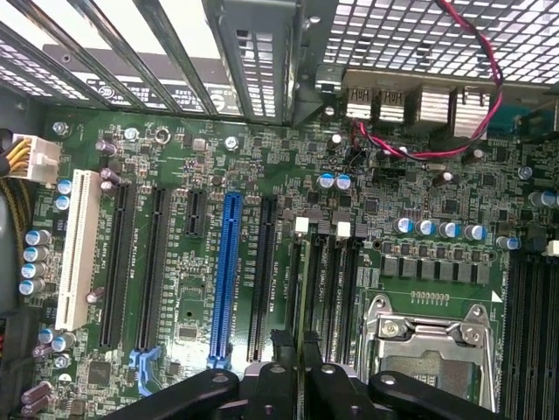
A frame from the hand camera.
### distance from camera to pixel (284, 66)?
Relative to the camera, pixel (284, 66) sits at a depth of 0.127 metres.

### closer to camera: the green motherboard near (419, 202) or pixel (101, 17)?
Of pixel (101, 17) and the green motherboard near (419, 202), the one nearer the lens is pixel (101, 17).

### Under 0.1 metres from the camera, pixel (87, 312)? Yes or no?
no

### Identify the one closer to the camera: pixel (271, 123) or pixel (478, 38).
Between pixel (271, 123) and pixel (478, 38), the one more in the foreground is pixel (478, 38).

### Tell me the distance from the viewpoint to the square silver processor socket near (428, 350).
The z-distance from the camera to the square silver processor socket near (428, 350) is 0.187 metres.

